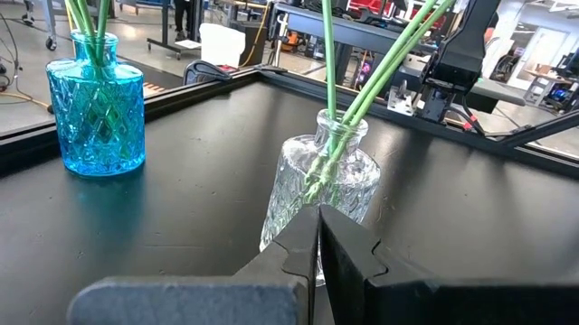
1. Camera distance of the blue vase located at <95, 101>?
21.8 cm, roughly.
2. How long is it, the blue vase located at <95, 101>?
It measures roughly 10.5 cm.
